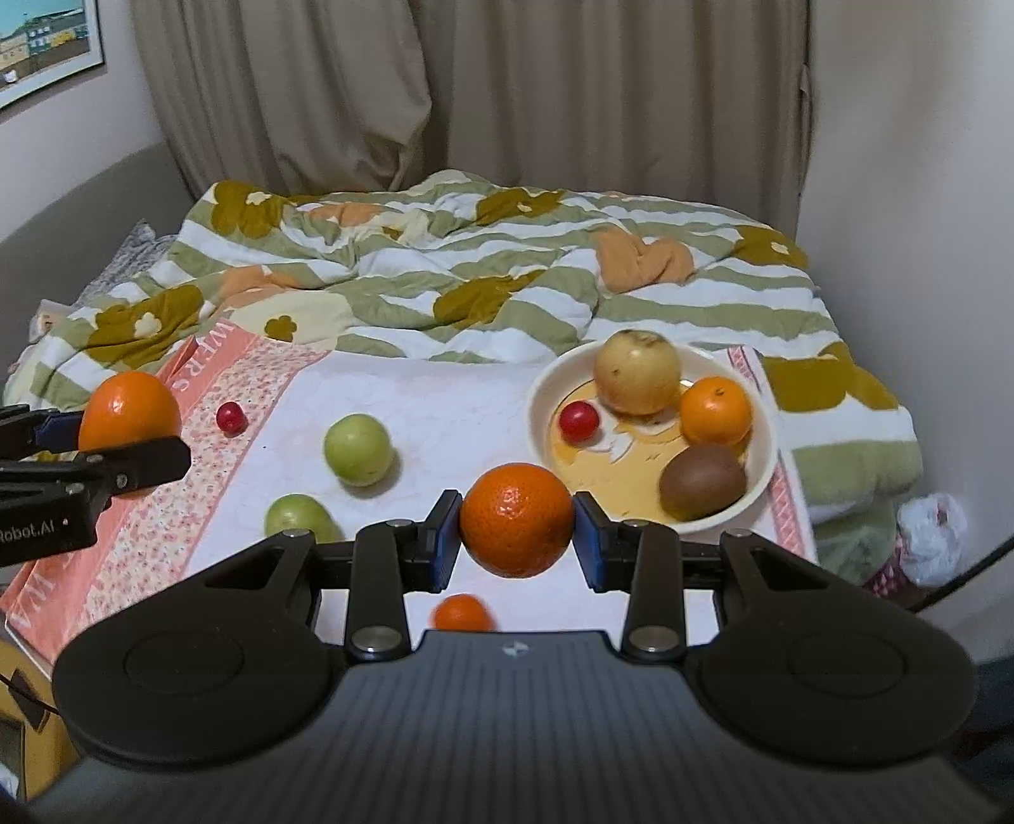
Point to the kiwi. column 701, row 480
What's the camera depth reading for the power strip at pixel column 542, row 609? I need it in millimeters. not in frame
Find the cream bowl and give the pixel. column 757, row 487
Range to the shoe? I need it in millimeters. no shoe visible
